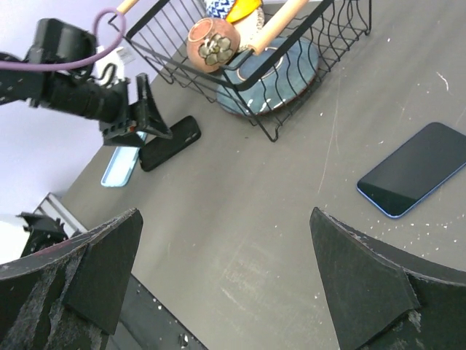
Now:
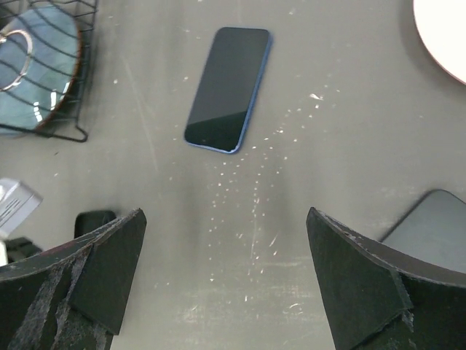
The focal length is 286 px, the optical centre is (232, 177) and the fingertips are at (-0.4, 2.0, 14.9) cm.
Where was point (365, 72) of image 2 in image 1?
out of view
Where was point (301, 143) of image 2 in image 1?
[459, 246]
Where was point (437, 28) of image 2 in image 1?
out of view
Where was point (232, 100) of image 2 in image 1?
[414, 181]
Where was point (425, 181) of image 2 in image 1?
out of view
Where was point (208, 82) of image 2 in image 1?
[400, 156]
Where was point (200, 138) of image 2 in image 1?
[370, 192]
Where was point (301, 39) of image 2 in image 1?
out of view
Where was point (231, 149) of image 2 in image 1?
[392, 214]
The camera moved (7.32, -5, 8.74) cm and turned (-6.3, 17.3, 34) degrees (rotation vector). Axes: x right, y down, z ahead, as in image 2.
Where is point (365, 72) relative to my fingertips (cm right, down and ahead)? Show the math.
Same point in image 1: out of view, so can't triangulate
Estimated depth ≈ 27.9 cm
Right of the camera = (x − centre x) × depth / focal length = (365 − 232) × 27.9 / 286 = 13.0 cm
Down from the camera = (y − centre y) × depth / focal length = (72 − 177) × 27.9 / 286 = -10.2 cm
Offset = (right, down, depth) − fingertips = (13.0, -10.2, 27.9) − (-0.4, 2.0, 14.9) = (13.4, -12.2, 13.0) cm
Between the fingers? no
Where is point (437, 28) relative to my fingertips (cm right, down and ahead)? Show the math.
Same point in image 1: out of view, so can't triangulate
Estimated depth ≈ 24.8 cm
Right of the camera ≈ 18.0 cm
Down from the camera ≈ -13.0 cm
Offset = (right, down, depth) − fingertips = (18.0, -13.0, 24.8) − (-0.4, 2.0, 14.9) = (18.4, -15.0, 9.9) cm
Between the fingers? no
